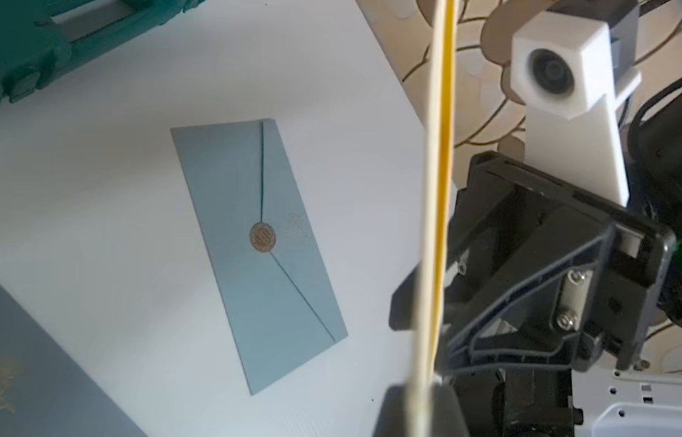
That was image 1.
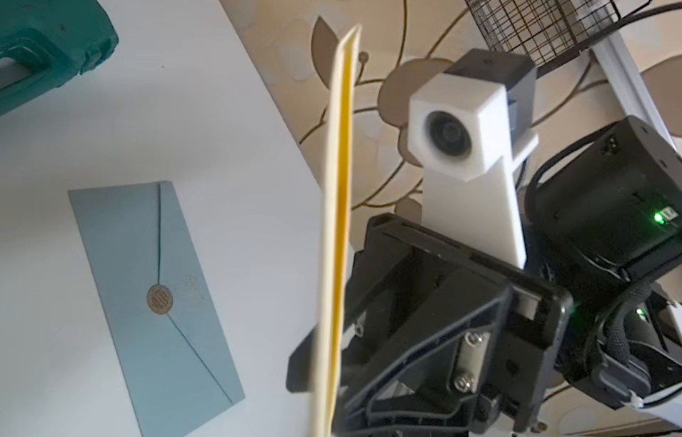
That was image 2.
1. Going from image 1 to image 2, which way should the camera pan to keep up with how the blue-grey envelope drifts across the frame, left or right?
Left
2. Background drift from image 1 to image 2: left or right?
Left
